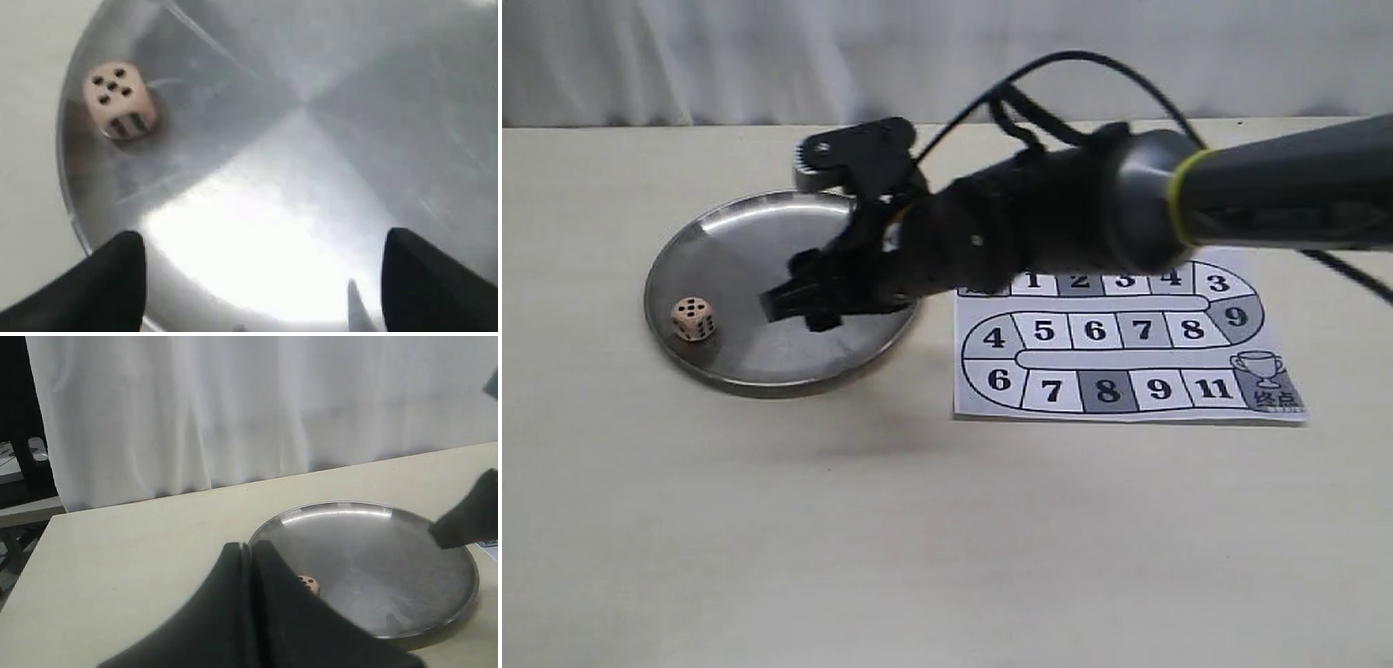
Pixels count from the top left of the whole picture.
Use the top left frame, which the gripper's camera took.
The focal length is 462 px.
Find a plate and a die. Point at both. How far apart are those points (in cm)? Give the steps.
Plate: at (325, 89), depth ≈ 24.7 cm
Die: at (119, 100), depth ≈ 23.2 cm
Gap in the image plane ≈ 10.6 cm
Depth gap = 24.7 - 23.2 = 1.5 cm
Total distance = √(gap in the image plane² + depth gap²) = √(10.6² + 1.5²) = 10.7 cm
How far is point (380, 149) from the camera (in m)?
0.230
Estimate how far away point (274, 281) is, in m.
0.210
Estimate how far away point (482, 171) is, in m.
0.216
